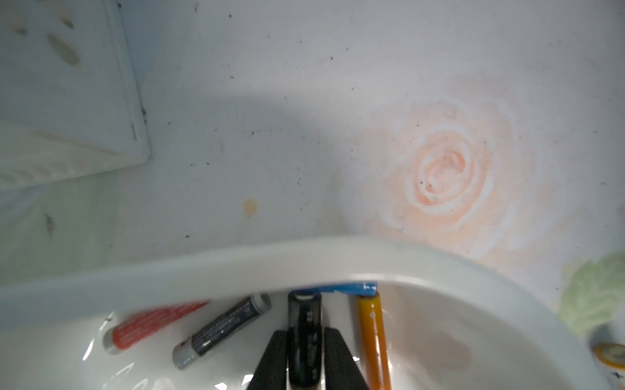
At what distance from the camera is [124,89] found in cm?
8.4

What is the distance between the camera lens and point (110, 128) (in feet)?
0.247

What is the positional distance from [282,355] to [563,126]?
0.477 ft

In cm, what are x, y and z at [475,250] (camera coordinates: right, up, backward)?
(7.4, -1.8, -9.6)

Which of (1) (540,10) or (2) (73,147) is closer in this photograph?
(2) (73,147)

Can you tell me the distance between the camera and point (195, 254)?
8.9 centimetres

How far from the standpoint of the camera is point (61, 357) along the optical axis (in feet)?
0.295

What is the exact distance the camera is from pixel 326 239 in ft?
0.286

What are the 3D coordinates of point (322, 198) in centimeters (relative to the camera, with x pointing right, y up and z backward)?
(0.7, 0.3, -9.1)

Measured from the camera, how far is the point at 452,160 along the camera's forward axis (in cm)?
9.3

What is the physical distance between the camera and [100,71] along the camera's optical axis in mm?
77

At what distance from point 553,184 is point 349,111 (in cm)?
9.5

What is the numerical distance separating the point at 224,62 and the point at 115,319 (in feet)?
0.346

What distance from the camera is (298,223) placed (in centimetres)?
9.1

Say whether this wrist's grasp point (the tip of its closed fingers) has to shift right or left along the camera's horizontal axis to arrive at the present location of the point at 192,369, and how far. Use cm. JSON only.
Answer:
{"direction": "left", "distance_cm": 4.7}

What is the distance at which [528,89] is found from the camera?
0.093 metres

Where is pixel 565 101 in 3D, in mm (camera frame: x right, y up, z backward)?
(111, 42, -94)

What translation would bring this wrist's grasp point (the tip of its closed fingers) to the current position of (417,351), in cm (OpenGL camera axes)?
(4.9, -1.0, -0.1)

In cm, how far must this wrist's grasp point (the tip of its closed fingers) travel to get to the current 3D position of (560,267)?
11.7

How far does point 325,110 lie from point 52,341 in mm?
143

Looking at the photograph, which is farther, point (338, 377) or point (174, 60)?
point (174, 60)

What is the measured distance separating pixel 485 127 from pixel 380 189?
0.169 feet

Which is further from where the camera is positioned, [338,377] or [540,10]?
[540,10]

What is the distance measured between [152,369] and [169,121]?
3.72 inches
